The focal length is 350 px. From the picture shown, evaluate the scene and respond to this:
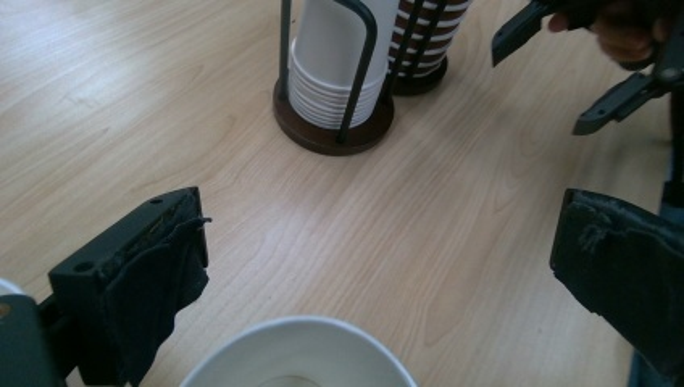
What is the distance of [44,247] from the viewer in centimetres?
21.8

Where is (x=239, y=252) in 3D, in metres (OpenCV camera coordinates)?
(-0.069, 0.040, 0.237)

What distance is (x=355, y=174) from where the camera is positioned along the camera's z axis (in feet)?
0.94

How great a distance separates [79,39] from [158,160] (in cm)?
15.6

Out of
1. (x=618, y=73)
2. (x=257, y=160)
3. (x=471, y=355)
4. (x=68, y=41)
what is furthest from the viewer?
(x=618, y=73)

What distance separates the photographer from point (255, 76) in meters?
0.32

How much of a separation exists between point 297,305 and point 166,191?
125 millimetres

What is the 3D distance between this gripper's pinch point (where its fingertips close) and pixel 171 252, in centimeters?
6.1

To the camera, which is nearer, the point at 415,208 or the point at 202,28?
the point at 415,208

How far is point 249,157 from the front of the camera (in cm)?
27.6

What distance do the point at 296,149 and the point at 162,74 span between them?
0.454ft

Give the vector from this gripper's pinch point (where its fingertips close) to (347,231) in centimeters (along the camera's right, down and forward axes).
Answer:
(-0.6, 2.0, 14.5)

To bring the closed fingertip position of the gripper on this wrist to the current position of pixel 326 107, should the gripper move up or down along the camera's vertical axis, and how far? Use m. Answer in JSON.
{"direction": "up", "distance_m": 0.073}

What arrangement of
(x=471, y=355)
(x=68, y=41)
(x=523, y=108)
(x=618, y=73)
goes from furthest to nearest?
(x=618, y=73) → (x=523, y=108) → (x=68, y=41) → (x=471, y=355)

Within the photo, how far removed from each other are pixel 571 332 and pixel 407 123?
209 mm

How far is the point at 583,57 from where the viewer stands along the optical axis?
0.43 meters

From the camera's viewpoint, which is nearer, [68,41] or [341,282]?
[341,282]

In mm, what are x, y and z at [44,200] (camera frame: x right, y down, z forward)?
(-199, 5, 233)

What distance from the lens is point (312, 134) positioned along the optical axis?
283 millimetres

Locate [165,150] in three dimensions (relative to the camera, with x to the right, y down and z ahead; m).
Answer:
(-0.135, -0.033, 0.267)

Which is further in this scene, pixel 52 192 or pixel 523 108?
pixel 523 108

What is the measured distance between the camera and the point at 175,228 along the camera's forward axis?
7.7 cm

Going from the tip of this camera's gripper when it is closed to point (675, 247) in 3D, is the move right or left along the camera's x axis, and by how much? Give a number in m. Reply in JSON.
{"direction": "right", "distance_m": 0.048}

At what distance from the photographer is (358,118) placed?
0.28 metres

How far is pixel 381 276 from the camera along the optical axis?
0.803ft

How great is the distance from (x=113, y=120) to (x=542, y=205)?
361 mm

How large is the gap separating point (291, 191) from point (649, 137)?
386mm
